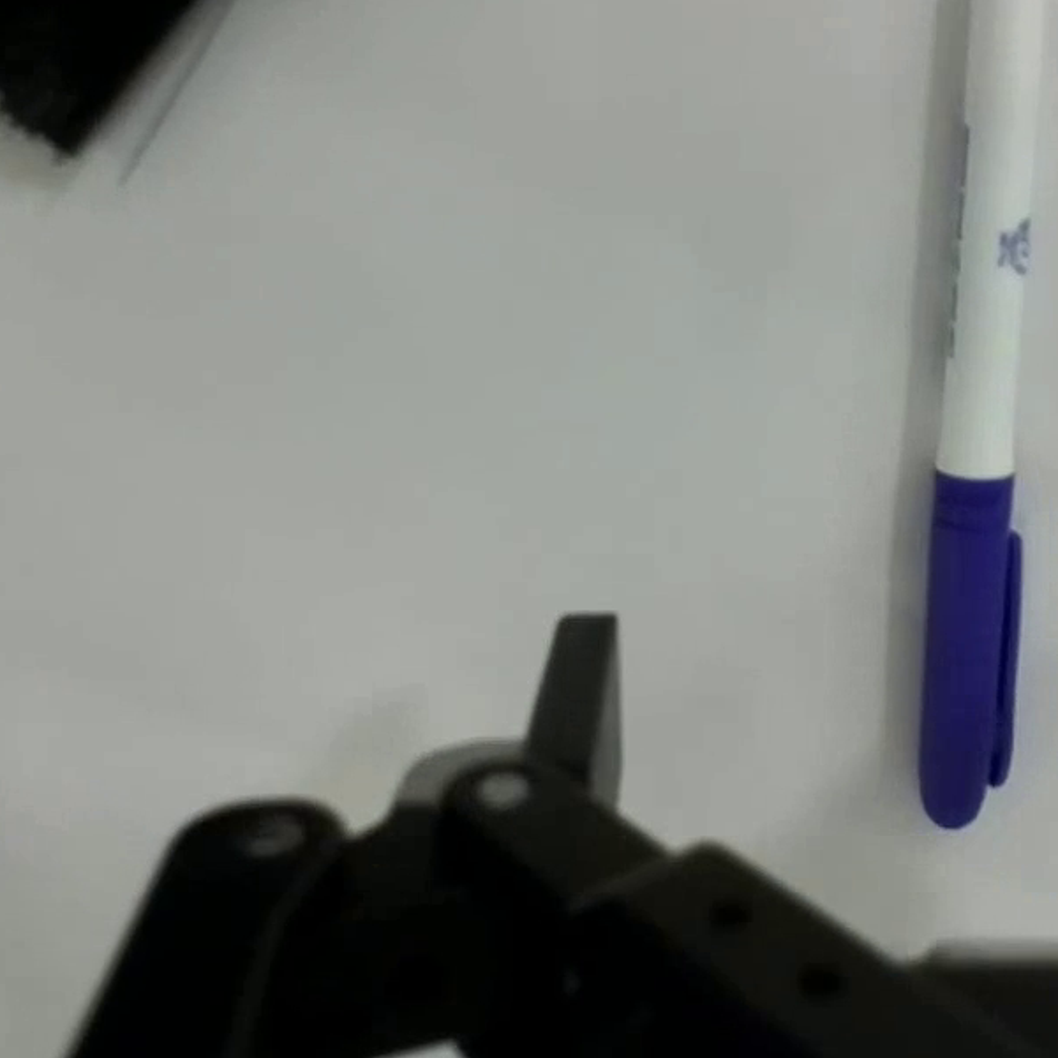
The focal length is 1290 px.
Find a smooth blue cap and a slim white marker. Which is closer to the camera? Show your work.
Smooth blue cap: pixel (961, 722), depth ≈ 21.9 cm
Slim white marker: pixel (993, 263), depth ≈ 19.6 cm
Compare the depths: 19.6 < 21.9
Closer: slim white marker
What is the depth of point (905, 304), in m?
0.202
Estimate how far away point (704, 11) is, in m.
0.187
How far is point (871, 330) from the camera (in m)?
0.204
